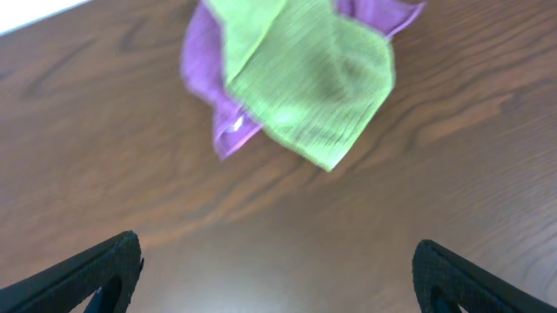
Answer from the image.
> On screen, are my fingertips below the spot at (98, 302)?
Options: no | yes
no
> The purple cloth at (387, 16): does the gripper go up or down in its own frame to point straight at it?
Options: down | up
up
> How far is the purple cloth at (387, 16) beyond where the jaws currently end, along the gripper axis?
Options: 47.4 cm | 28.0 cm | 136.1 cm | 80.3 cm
28.0 cm
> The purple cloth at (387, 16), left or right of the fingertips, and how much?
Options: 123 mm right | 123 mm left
123 mm right
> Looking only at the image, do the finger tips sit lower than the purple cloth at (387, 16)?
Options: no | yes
yes
